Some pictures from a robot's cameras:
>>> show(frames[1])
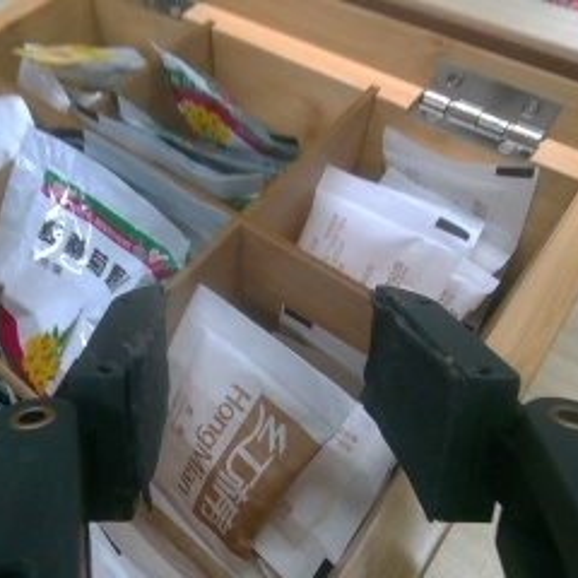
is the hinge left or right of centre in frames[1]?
right
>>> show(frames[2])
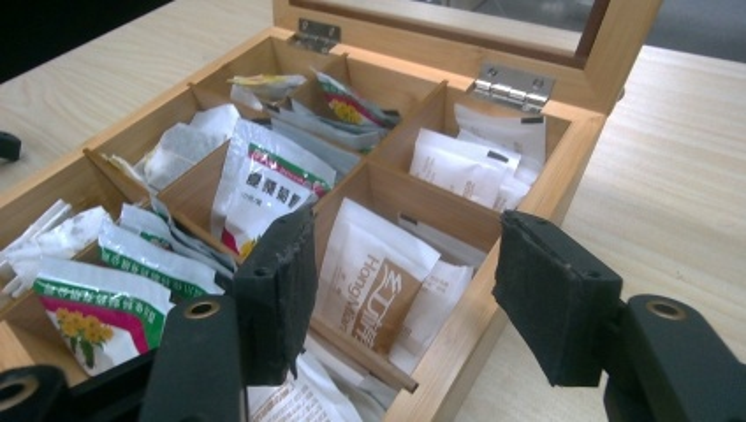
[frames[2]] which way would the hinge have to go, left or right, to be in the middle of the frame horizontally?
left
